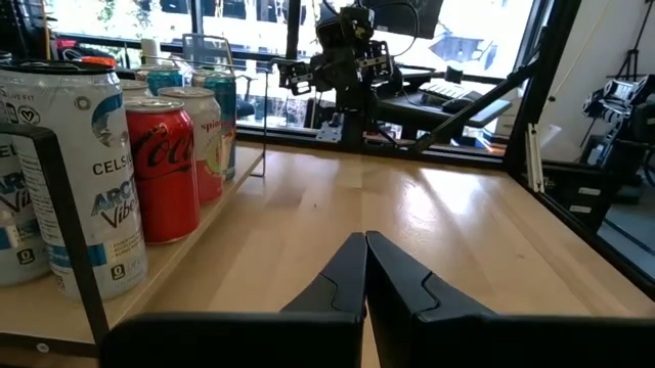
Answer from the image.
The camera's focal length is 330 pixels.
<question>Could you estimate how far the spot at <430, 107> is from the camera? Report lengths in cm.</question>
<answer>Depth: 101 cm.</answer>
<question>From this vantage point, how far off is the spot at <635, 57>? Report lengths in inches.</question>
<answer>The spot at <635, 57> sits about 115 in away.</answer>
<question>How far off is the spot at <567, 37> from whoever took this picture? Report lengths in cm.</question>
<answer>62 cm from the camera.</answer>
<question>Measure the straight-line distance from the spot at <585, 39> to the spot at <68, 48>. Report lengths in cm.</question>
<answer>Close to 400 cm.</answer>
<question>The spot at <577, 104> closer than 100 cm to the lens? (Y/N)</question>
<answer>N</answer>
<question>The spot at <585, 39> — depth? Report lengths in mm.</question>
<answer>Depth: 2825 mm.</answer>
